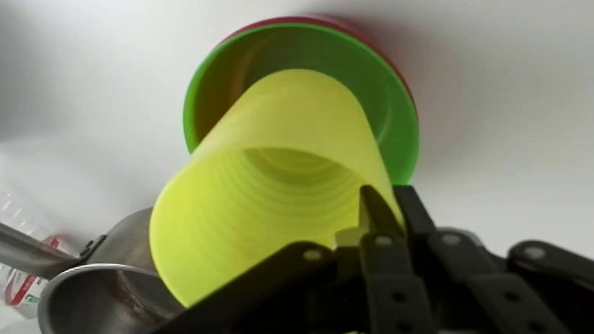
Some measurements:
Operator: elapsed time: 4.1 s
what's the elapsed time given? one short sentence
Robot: The elapsed time is 4.1 s.
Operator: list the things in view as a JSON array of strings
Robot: ["yellow cup", "green cup or bowl", "red cup or bowl", "metal pot with handle", "clear plastic bottle", "black gripper", "white surface"]
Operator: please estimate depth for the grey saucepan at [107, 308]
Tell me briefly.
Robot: 0.389 m or so.
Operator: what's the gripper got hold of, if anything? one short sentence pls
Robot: The gripper is holding a yellow cup by its rim.
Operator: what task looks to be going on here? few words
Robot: stacking or unstacking cups
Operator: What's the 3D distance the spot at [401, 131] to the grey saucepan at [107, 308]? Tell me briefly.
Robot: My estimate is 0.267 m.
